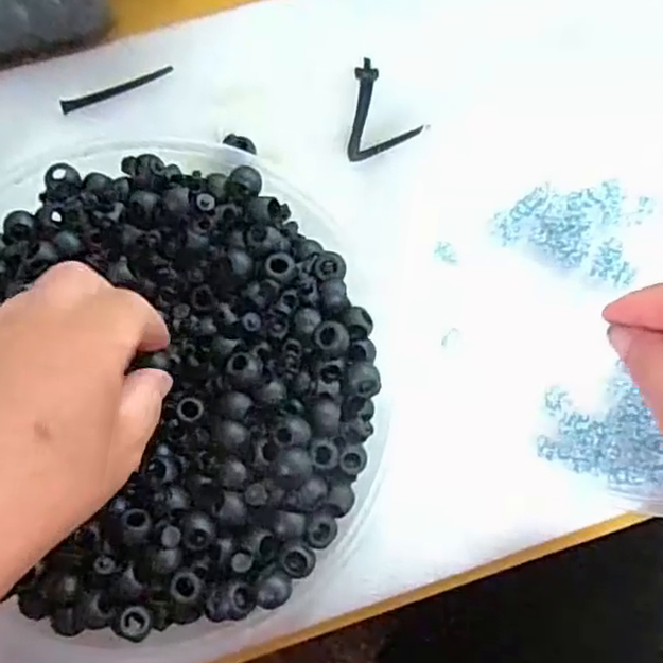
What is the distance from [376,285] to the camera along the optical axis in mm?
352

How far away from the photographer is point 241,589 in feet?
0.918

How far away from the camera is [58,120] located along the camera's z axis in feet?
1.251

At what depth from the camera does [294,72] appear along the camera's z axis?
15.40 inches

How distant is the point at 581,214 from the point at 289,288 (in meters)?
0.167

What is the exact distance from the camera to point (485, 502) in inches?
13.17

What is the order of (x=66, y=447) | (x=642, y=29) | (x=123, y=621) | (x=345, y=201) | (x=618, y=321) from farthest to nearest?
(x=642, y=29), (x=345, y=201), (x=618, y=321), (x=123, y=621), (x=66, y=447)

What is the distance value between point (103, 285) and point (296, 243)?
109 mm

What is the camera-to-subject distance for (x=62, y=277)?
0.251 m

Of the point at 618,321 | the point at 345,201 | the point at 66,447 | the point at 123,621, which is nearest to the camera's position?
the point at 66,447

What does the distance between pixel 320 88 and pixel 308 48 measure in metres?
0.026

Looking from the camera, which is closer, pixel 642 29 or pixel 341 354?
pixel 341 354

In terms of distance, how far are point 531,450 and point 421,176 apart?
0.497ft

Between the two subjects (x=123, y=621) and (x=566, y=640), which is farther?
(x=566, y=640)

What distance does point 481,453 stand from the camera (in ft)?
1.118

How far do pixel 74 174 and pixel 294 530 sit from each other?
193 millimetres

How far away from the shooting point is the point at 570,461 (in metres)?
0.336

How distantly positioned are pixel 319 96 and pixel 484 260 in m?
0.128

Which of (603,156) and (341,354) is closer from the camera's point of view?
(341,354)

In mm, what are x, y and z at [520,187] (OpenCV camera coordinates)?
(99, -76, 377)

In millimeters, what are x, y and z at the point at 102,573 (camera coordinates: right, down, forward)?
(-93, 98, 277)

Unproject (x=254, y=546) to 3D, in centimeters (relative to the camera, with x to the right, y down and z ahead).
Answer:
(-3.2, 9.0, 28.7)

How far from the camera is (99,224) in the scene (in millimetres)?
324
